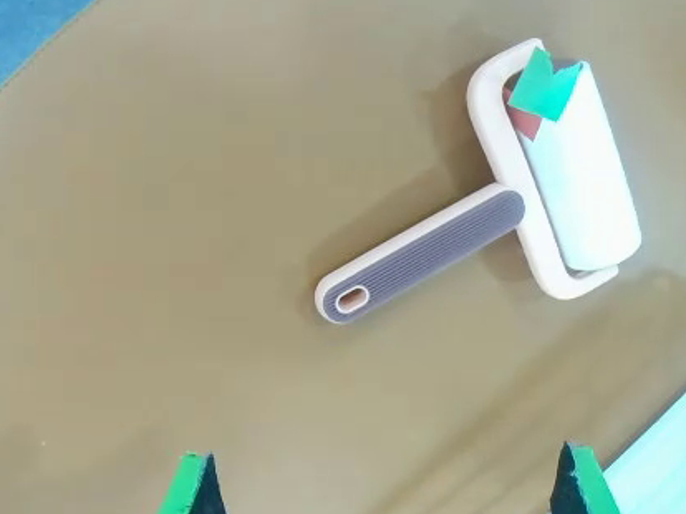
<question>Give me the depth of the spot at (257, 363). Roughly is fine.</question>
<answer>12 in.</answer>
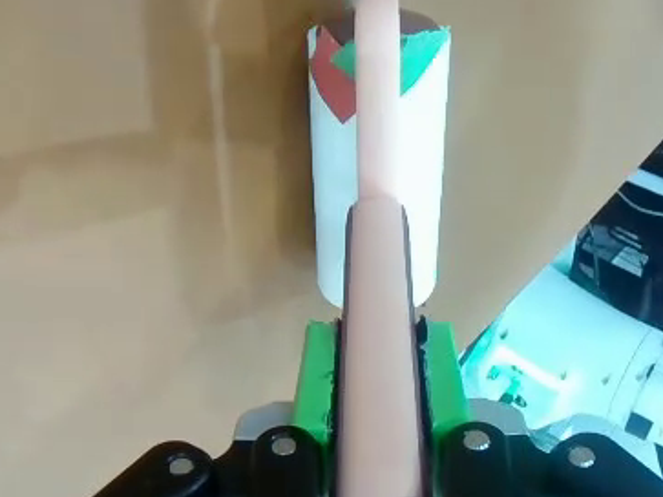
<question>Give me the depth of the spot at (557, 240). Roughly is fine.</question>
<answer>18 in.</answer>
